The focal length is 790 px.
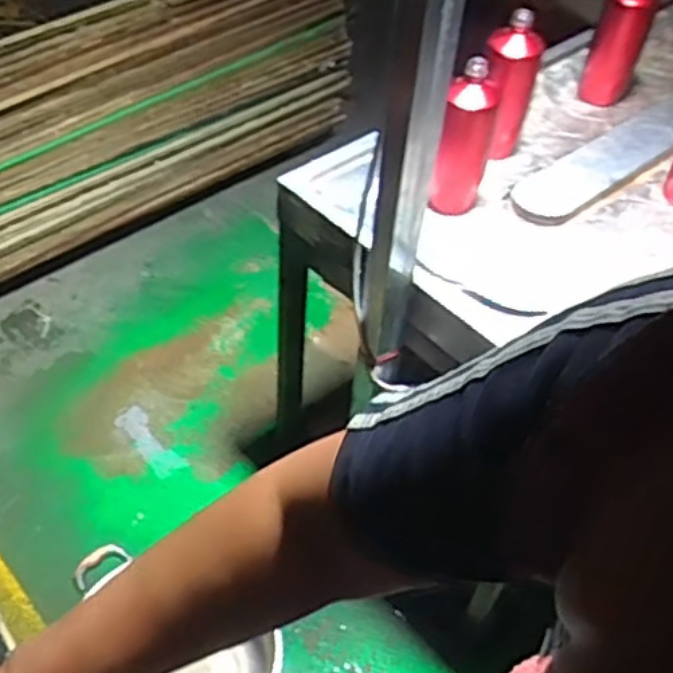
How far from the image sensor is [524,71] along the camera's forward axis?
1.157 meters

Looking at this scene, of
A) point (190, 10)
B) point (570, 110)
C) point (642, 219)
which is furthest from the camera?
point (190, 10)

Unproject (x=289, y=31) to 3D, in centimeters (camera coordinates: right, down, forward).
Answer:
(-12.7, -79.5, 212.2)

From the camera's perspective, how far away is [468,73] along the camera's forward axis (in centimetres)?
105.1

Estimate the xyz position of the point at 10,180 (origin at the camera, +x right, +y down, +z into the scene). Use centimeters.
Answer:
(-70.9, -33.8, 169.3)

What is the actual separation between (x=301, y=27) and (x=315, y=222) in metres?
1.194

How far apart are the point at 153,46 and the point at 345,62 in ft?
2.162

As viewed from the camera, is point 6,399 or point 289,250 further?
point 6,399

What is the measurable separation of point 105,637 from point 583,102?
123.5cm

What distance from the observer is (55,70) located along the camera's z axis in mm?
1615

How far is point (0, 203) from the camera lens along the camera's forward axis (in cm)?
170.5

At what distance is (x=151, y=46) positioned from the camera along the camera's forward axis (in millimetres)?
1813

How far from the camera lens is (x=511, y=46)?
1.168 m

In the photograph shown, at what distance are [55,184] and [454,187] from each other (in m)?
1.043

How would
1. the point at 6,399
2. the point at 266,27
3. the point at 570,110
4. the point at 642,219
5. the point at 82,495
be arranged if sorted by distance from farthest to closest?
the point at 266,27, the point at 6,399, the point at 82,495, the point at 570,110, the point at 642,219

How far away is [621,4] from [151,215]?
3.910 ft

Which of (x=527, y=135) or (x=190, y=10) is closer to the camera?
(x=527, y=135)

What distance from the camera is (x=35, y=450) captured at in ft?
5.247

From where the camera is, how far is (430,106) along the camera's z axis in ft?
2.928

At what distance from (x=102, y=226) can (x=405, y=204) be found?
112.9cm

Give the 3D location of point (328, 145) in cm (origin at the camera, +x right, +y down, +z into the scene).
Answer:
(-2.8, -57.6, 244.6)

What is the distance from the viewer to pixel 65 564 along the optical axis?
4.701ft

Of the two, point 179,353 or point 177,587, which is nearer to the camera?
point 177,587
